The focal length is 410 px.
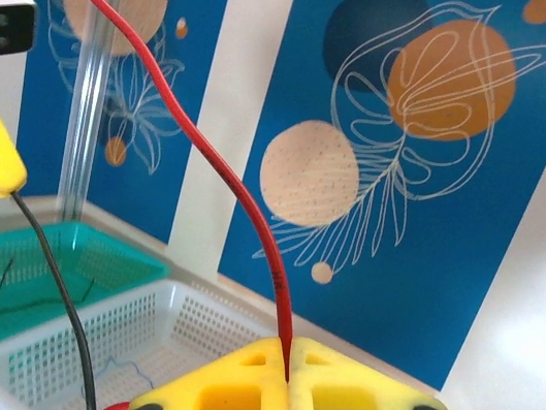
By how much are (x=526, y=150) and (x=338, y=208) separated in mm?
264

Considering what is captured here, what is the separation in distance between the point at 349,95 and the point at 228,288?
0.39 meters

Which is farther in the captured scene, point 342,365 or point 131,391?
point 131,391

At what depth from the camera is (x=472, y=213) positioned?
538 mm

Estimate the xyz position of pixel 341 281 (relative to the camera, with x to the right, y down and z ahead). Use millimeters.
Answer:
(108, 121, 635)

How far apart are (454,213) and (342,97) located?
0.770ft

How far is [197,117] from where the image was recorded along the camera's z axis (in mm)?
745

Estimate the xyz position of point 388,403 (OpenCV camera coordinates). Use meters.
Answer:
(0.019, 0.032, 0.064)

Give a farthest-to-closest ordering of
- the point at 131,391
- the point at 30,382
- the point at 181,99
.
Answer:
the point at 181,99 > the point at 131,391 > the point at 30,382

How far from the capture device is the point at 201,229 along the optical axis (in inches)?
29.87

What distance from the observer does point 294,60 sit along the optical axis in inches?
25.47

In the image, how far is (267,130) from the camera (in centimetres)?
67.8

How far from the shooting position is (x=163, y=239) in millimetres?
806

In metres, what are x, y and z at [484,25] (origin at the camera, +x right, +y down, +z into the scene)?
(0.272, -0.231, 0.518)

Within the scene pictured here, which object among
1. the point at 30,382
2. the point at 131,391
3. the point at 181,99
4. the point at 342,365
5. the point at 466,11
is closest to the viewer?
the point at 342,365

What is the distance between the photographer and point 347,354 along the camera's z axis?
0.64m

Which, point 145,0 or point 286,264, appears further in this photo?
point 145,0

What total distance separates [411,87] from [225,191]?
1.150ft

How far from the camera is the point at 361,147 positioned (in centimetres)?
60.5

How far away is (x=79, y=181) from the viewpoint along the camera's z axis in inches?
35.07

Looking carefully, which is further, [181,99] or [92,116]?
[92,116]

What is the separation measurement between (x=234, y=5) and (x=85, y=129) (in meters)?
0.41

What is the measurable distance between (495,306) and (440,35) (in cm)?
37.1
